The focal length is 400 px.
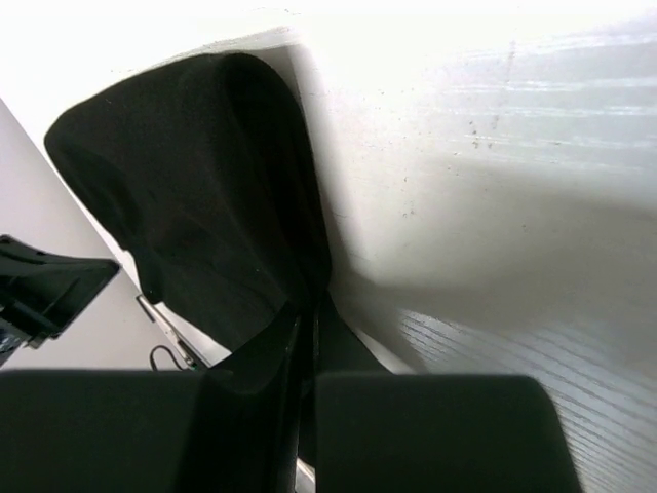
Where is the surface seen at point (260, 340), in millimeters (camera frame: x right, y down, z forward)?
(-16, 21, 96)

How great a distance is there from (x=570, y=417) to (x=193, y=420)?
0.091 meters

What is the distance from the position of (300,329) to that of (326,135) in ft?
0.161

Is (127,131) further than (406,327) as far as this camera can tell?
Yes

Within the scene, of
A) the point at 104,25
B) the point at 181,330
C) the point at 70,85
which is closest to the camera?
the point at 104,25

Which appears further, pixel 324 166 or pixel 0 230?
pixel 0 230

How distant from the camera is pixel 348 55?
7.6 centimetres

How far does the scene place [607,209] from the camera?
57 mm

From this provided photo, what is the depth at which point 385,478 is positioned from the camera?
2.9cm

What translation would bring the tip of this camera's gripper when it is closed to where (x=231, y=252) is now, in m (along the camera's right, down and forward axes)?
(-0.034, -0.017, 0.019)

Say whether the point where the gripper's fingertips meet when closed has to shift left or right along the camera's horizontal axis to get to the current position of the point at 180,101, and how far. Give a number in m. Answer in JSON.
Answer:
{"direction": "left", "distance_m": 0.036}

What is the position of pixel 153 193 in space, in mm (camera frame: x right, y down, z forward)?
(-81, -27, 186)

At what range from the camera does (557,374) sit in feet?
0.278

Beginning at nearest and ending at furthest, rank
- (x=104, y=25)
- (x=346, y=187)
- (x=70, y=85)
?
1. (x=346, y=187)
2. (x=104, y=25)
3. (x=70, y=85)

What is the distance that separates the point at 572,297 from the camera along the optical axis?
0.071 metres

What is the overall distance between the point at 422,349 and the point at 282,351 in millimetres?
51

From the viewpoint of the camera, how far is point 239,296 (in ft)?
0.646

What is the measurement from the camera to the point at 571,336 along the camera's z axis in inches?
3.00

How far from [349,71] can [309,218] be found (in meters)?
0.051

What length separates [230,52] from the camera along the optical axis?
0.342 ft

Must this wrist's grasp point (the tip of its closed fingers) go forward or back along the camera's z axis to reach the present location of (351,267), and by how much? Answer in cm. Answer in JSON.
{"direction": "back", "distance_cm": 2.6}

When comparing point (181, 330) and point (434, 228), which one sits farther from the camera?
point (181, 330)

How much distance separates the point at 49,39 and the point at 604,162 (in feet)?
0.948

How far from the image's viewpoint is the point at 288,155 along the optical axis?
0.110m

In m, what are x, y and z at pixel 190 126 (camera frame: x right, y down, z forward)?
(-0.040, -0.037, 0.117)

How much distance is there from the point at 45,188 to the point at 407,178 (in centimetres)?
91.8

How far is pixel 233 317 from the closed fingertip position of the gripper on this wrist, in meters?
0.088
